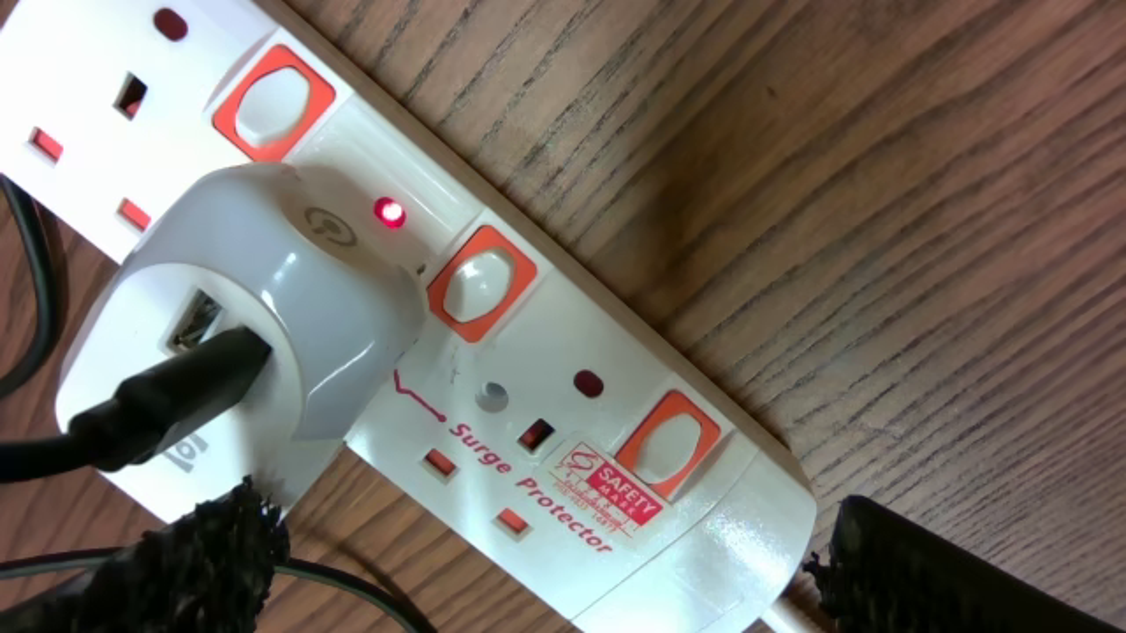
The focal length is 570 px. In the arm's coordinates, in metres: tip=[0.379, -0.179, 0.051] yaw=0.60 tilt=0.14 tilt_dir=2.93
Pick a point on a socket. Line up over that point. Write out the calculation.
Socket: at (581, 438)
Spot straight below the gripper: (572, 429)
Gap right in the image ≈ 0.002 m
Gap up in the image ≈ -0.003 m
Image right, in the arm's axes = (cos(yaw), sin(yaw)) = (cos(0.60), sin(0.60)) = (0.825, 0.565)
Image up, in the arm's axes = (-sin(yaw), cos(yaw)) = (-0.565, 0.825)
Move = gap right · image right + gap up · image up = 0.002 · (0.825, 0.565) + (-0.003) · (-0.565, 0.825) = (0.003, -0.001) m
Target = tip + move = (0.379, -0.179) + (0.003, -0.001) = (0.382, -0.180) m
Length of the move = √(0.003² + (-0.001)²) = 0.003 m
Lined up to begin with (within 0.02 m)? 0.003 < 0.02, so yes
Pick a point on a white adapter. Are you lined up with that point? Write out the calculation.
White adapter: at (321, 291)
Spot straight below the gripper: (572, 429)
Gap right in the image ≈ -0.037 m
Gap up in the image ≈ 0.038 m
Image right, in the arm's axes = (cos(yaw), sin(yaw)) = (cos(0.60), sin(0.60)) = (0.825, 0.565)
Image up, in the arm's axes = (-sin(yaw), cos(yaw)) = (-0.565, 0.825)
Move = gap right · image right + gap up · image up = -0.037 · (0.825, 0.565) + 0.038 · (-0.565, 0.825) = (-0.052, 0.010) m
Target = tip + move = (0.379, -0.179) + (-0.052, 0.010) = (0.327, -0.169) m
Length of the move = √((-0.052)² + 0.010²) = 0.053 m
Lined up (within 0.02 m)? 0.053 ≥ 0.02, so no
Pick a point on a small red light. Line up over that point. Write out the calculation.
Small red light: at (389, 215)
Spot straight below the gripper: (572, 429)
Gap right in the image ≈ -0.038 m
Gap up in the image ≈ 0.045 m
Image right, in the arm's axes = (cos(yaw), sin(yaw)) = (cos(0.60), sin(0.60)) = (0.825, 0.565)
Image up, in the arm's axes = (-sin(yaw), cos(yaw)) = (-0.565, 0.825)
Move = gap right · image right + gap up · image up = -0.038 · (0.825, 0.565) + 0.045 · (-0.565, 0.825) = (-0.057, 0.016) m
Target = tip + move = (0.379, -0.179) + (-0.057, 0.016) = (0.322, -0.163) m
Length of the move = √((-0.057)² + 0.016²) = 0.059 m
Lined up to begin with (within 0.02 m)? 0.059 ≥ 0.02, so no
